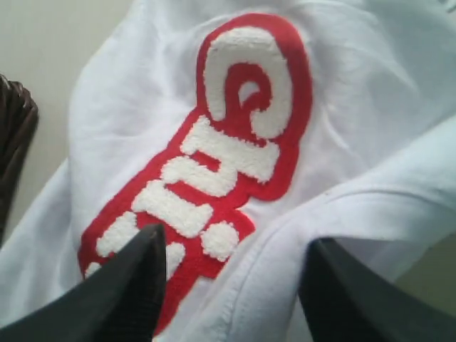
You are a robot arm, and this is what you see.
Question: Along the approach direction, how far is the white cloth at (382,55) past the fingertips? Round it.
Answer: 8 centimetres

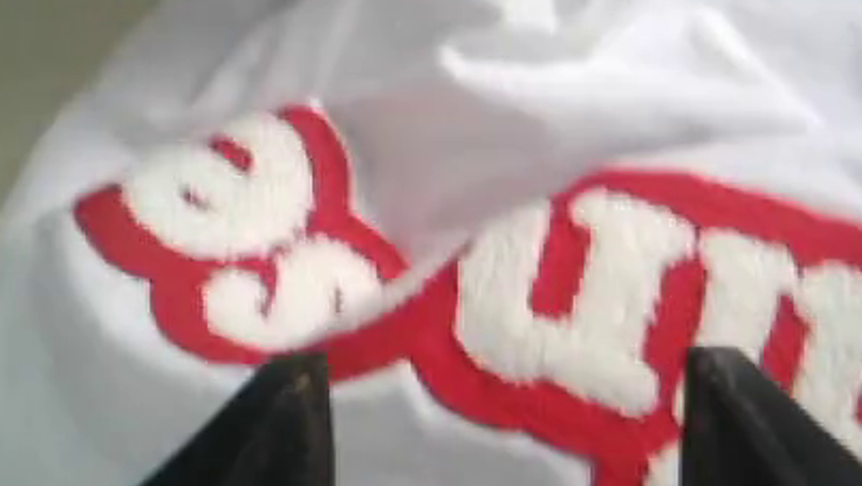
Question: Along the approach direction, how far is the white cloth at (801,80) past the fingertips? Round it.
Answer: 17 centimetres

